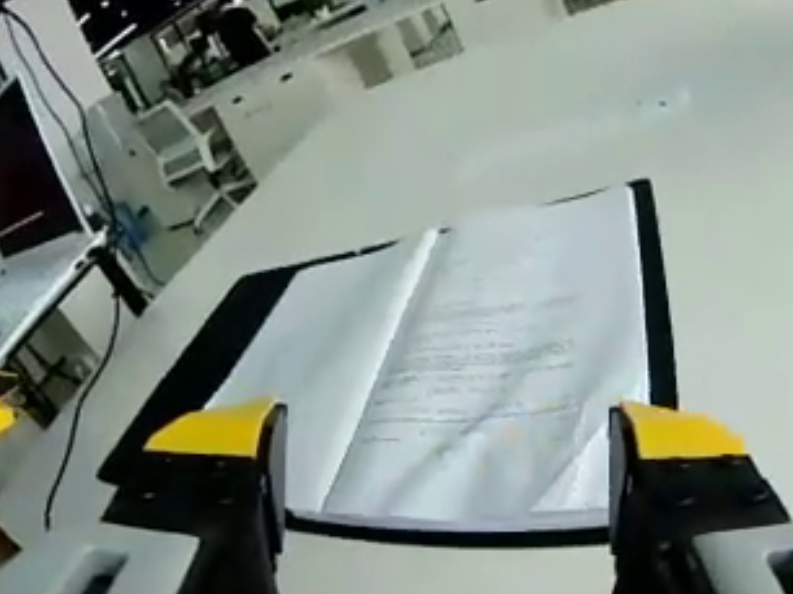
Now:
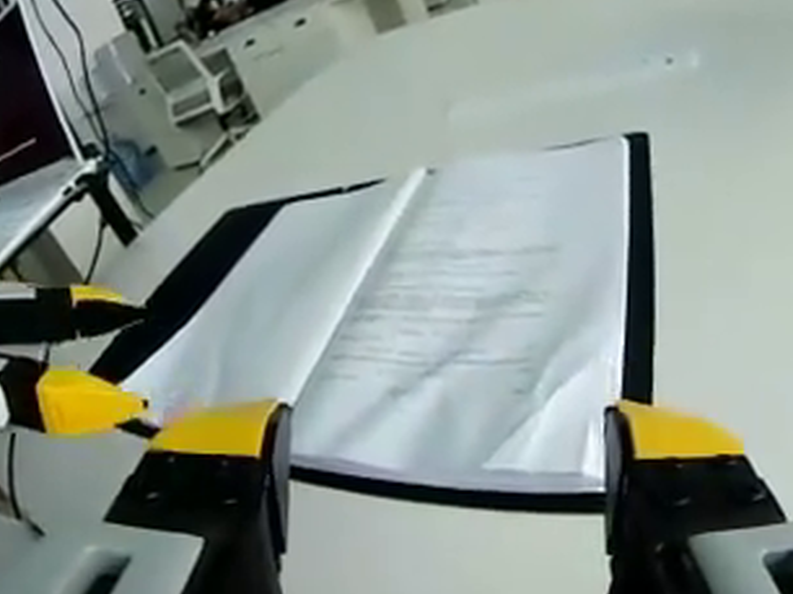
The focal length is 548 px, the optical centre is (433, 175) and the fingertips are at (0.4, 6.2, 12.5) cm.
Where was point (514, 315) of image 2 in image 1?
[544, 367]
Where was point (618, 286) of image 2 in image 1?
[638, 332]
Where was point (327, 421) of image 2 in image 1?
[376, 482]
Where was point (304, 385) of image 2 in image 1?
[347, 450]
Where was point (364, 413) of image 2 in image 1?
[411, 472]
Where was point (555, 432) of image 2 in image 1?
[596, 473]
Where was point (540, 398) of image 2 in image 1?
[578, 443]
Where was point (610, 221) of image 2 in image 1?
[623, 269]
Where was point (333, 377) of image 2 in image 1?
[375, 441]
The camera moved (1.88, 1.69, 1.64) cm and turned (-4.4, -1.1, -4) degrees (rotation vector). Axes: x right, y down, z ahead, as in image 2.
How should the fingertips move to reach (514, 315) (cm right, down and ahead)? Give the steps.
Same point in image 1: (544, 367)
Lens distortion: too large to triangulate
Estimated depth ≈ 30.0 cm
Right of the camera ≈ 4.6 cm
Down from the camera ≈ 7.9 cm
Offset = (right, down, depth) - fingertips = (4.6, 7.9, 30.0) - (0.4, 6.2, 12.5) = (4.2, 1.7, 17.5) cm
Is that point where the fingertips would close? no
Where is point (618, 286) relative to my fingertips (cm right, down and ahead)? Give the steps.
Same point in image 1: (638, 332)
Lens distortion: too large to triangulate
Estimated depth ≈ 28.9 cm
Right of the camera ≈ 10.3 cm
Down from the camera ≈ 6.2 cm
Offset = (right, down, depth) - fingertips = (10.3, 6.2, 28.9) - (0.4, 6.2, 12.5) = (9.9, 0.0, 16.4) cm
Is that point where the fingertips would close? no
